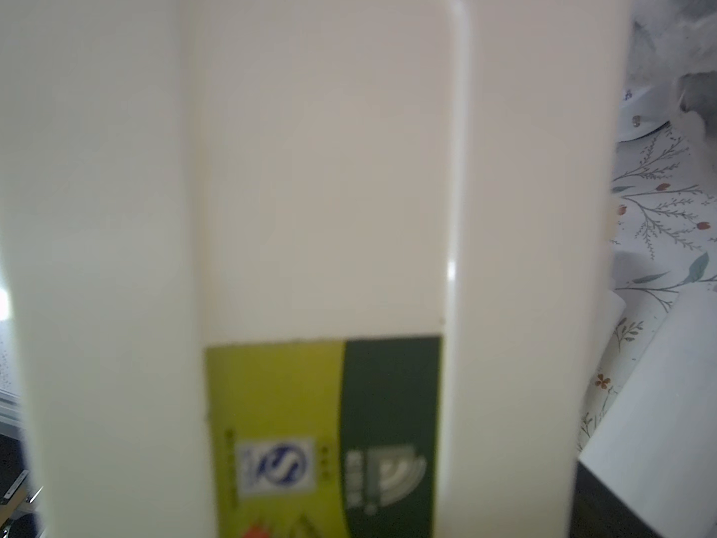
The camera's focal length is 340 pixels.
the spot at pixel <445, 3> distance from lens (cm):
4.3
the spot at pixel <554, 466> distance from lens (cm):
5.7
the spot at pixel <326, 66> distance from lens (cm):
4.4
the spot at pixel <222, 468> distance from lens (cm):
5.3
the spot at pixel <380, 246> distance from lens (cm):
4.8
